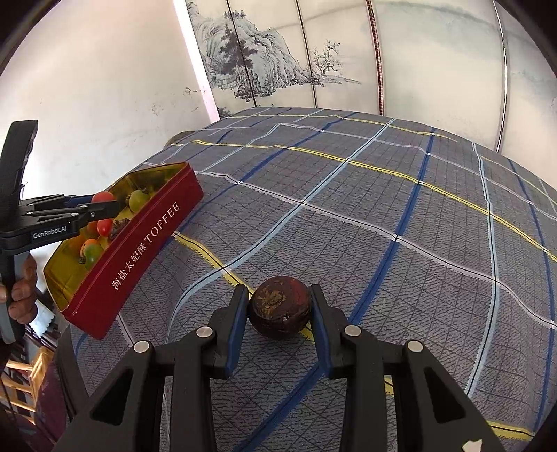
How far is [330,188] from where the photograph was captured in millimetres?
233

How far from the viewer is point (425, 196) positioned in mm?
196

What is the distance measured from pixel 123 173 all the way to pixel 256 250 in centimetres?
172.0

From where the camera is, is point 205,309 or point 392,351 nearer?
point 392,351

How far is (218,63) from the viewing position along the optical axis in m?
1.181

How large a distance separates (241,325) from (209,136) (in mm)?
533

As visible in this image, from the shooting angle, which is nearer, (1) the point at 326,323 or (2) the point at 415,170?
(1) the point at 326,323

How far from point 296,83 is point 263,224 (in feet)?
3.891

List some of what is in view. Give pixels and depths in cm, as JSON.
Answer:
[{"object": "checked tablecloth", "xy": [400, 216], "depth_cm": 18.2}, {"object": "dark round fruit", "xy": [280, 308], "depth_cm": 9.9}]

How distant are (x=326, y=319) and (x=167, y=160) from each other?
50.1cm

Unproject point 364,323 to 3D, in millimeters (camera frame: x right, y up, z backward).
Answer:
(57, -57, -123)

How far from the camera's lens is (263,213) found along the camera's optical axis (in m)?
0.223

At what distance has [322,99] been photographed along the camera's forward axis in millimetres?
956

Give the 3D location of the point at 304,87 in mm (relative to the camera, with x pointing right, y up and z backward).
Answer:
(156, 850, -996)

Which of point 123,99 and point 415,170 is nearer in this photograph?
point 415,170

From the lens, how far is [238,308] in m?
0.092

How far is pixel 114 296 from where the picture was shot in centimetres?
15.7

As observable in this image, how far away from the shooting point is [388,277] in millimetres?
142
